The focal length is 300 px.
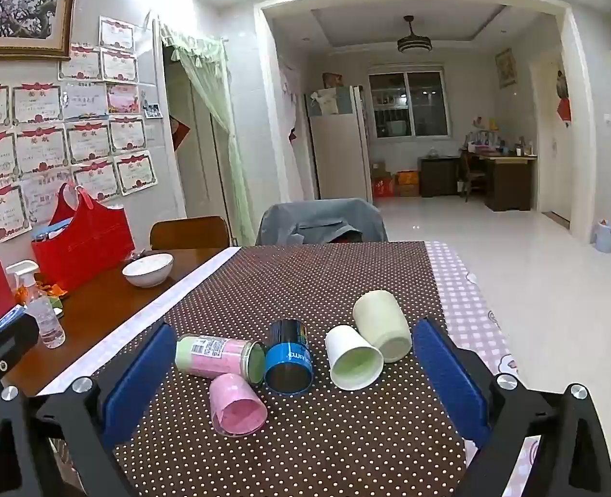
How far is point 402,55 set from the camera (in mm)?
4108

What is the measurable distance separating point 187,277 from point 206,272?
6.0 cm

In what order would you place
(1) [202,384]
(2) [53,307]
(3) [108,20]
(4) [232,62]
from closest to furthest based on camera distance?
1. (1) [202,384]
2. (2) [53,307]
3. (3) [108,20]
4. (4) [232,62]

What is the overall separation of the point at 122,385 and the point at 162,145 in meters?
1.817

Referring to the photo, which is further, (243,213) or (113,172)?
(243,213)

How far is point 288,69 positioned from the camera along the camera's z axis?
9.922 feet

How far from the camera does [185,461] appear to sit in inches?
10.64

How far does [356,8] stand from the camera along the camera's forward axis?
8.791ft

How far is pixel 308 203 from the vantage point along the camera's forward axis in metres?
1.208

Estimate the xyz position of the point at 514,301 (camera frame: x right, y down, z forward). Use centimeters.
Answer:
(138.7, 36.1, 161.4)

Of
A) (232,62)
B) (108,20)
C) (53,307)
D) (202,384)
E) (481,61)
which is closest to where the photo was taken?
(202,384)

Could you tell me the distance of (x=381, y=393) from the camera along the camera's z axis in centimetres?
36.3

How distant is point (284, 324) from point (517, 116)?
461.5 cm

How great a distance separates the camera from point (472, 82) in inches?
154.33

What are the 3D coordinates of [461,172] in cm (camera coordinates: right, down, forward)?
(249.0, -118.8, 418.9)

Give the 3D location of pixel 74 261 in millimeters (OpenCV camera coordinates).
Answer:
(-804, 53, 815)

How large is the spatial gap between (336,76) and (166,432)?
4.363 m

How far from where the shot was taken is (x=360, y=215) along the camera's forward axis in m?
1.131

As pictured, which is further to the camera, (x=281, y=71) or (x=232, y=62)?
(x=281, y=71)

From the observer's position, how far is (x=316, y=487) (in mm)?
240

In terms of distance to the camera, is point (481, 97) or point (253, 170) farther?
point (481, 97)

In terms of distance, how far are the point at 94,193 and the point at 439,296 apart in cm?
138.6

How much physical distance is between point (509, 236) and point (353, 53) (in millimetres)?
3795
